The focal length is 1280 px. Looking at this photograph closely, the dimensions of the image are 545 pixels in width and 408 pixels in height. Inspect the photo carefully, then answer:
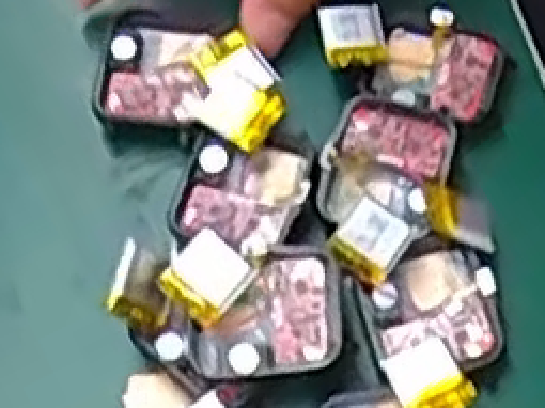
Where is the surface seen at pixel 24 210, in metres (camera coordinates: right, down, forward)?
(-0.075, 0.002, 0.405)

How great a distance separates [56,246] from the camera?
393 mm

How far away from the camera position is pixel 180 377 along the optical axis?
0.36 metres

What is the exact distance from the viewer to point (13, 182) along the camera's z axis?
0.41 metres

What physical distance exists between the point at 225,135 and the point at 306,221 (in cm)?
3.8

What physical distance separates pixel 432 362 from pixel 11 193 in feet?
0.48

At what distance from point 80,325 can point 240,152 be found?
6.9cm

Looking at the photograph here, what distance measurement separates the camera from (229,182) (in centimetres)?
39.0

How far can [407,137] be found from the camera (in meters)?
0.39

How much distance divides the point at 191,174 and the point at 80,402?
75 millimetres

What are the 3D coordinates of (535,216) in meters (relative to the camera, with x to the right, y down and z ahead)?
(0.077, 0.004, 0.370)

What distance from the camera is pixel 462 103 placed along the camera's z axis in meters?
0.40

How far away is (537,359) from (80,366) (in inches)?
5.10

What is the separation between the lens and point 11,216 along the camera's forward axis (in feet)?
1.33

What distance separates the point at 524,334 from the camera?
358 millimetres

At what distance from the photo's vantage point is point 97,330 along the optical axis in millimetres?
378

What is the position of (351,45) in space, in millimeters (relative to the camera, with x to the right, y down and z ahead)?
(25, -50, 406)

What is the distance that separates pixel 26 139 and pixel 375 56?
11.5 cm
